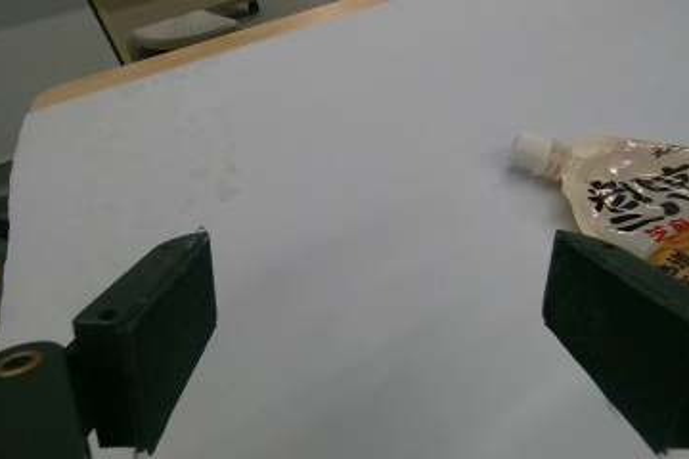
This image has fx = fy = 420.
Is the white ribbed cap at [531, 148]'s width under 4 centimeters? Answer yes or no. yes
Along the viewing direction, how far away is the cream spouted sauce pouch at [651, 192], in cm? approximately 19.5 centimeters
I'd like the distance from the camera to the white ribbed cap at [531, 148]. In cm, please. approximately 20.9 centimeters
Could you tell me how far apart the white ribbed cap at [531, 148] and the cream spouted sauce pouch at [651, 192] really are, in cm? approximately 5.8 centimeters
